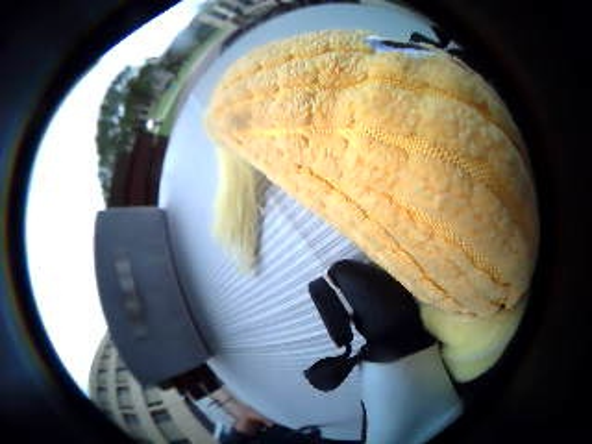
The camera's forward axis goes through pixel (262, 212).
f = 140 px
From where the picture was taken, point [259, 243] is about 14.6cm away.
